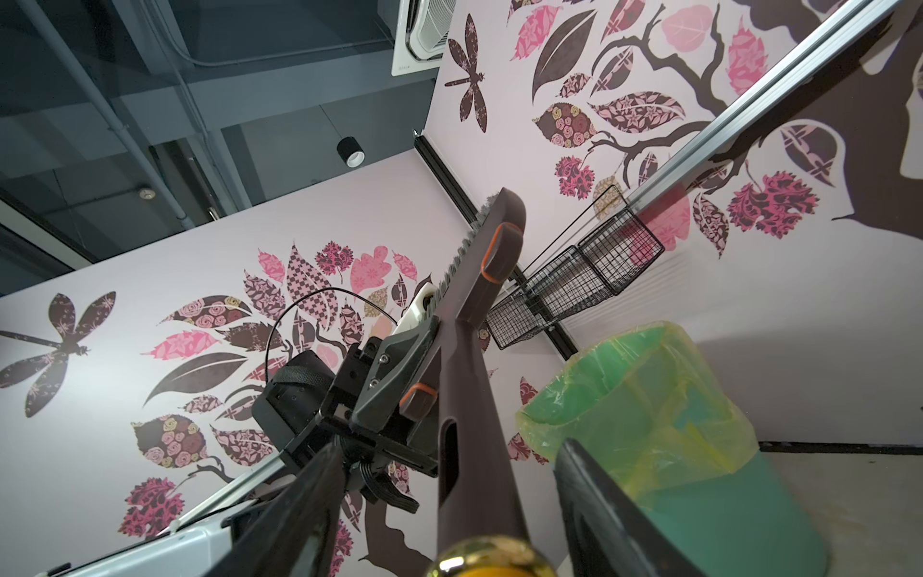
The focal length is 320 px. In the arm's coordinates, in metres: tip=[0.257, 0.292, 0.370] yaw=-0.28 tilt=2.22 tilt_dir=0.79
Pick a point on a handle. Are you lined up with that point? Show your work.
Handle: pixel (469, 399)
Where the gripper would land if it went straight down: (444, 459)
Gap right in the image ≈ 0.016 m
Gap up in the image ≈ 0.011 m
Image right, in the arm's axes = (cos(yaw), sin(yaw)) = (cos(-0.28), sin(-0.28)) = (0.961, -0.276)
Image up, in the arm's axes = (-sin(yaw), cos(yaw)) = (0.276, 0.961)
Move = gap right × image right + gap up × image up = 0.016 × (0.961, -0.276) + 0.011 × (0.276, 0.961) = (0.018, 0.006) m
Target = tip + move = (0.257, 0.292) + (0.018, 0.006) = (0.275, 0.298) m
Length of the move = √(0.018² + 0.006²) = 0.019 m
Lined up (within 0.02 m)? 0.019 < 0.02, so yes
